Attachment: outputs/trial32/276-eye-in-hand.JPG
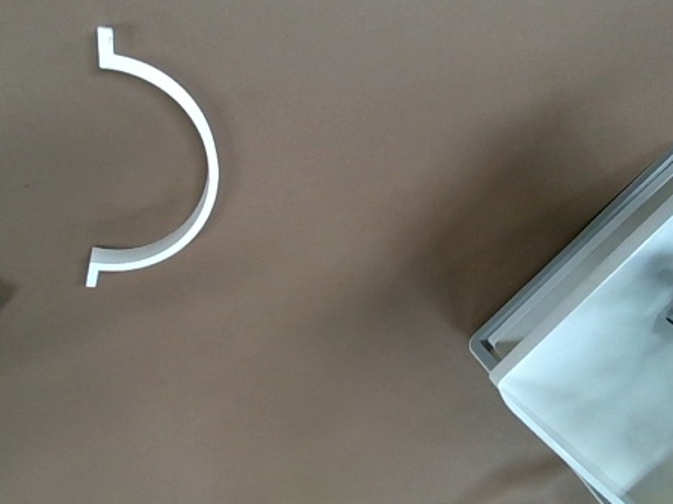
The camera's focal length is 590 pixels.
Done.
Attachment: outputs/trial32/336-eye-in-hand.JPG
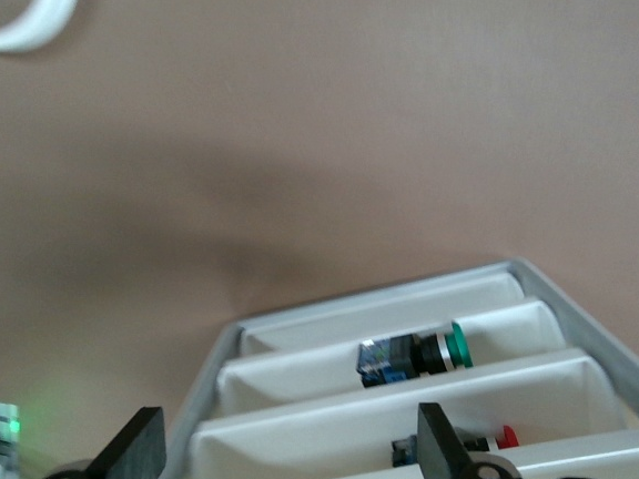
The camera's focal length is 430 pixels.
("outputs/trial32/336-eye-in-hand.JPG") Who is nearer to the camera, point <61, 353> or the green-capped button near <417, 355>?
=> Pretty sure it's the green-capped button near <417, 355>.
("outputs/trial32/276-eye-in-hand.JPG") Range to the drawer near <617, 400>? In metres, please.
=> I'd say 0.390 m.
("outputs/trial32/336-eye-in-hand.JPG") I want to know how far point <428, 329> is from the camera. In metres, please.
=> Point <428, 329> sits about 0.317 m away.
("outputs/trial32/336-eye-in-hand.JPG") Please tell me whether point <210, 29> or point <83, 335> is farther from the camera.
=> Point <83, 335> is the farther one.
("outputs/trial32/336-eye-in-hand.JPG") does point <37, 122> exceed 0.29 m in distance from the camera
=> Yes.
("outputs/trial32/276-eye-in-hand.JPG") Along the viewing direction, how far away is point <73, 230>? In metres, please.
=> That's 0.457 m.
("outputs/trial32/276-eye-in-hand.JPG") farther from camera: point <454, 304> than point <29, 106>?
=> Yes.
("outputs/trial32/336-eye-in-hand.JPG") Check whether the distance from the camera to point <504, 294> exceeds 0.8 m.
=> No.
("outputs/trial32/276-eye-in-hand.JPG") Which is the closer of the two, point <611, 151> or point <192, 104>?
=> Point <192, 104>, I think.
